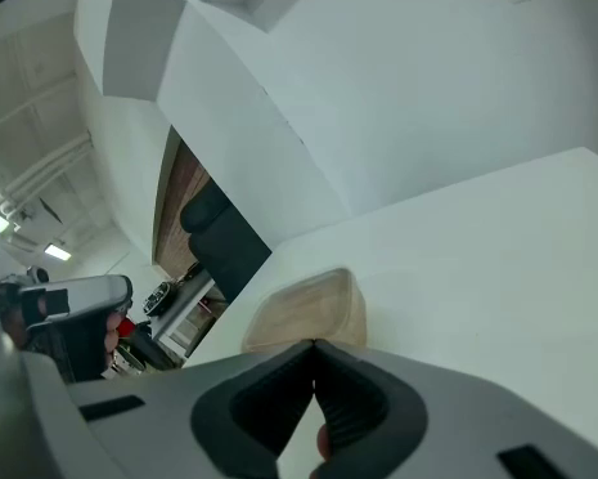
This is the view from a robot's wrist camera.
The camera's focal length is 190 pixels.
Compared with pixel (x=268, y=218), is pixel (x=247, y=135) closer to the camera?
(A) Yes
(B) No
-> A
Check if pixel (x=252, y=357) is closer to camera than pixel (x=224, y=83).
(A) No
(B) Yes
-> B
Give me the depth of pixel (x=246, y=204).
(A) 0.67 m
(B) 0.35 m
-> A
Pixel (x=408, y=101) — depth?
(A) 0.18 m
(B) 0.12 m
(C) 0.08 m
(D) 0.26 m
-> D
